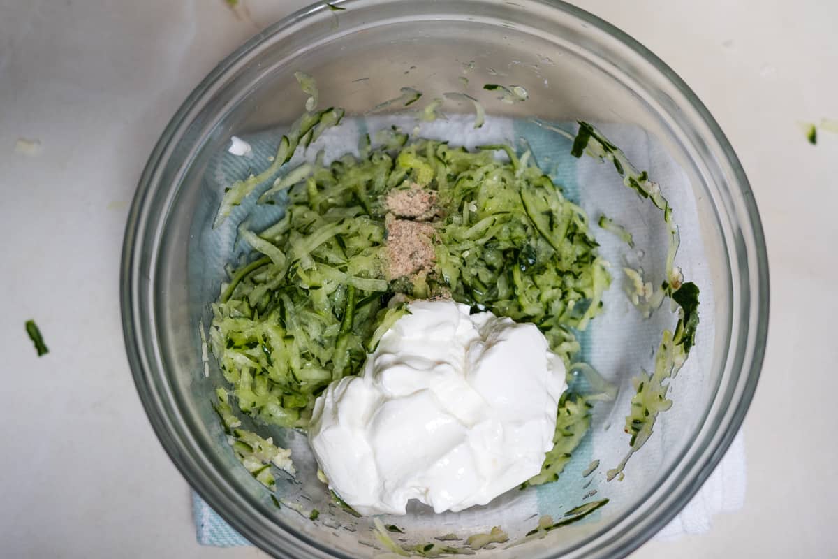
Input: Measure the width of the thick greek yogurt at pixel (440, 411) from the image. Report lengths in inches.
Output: A grasp on the thick greek yogurt at pixel (440, 411) requires a jaw opening of about 3.6 inches.
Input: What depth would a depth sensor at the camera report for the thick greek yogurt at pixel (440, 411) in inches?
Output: The depth of the thick greek yogurt at pixel (440, 411) is 12.5 inches.
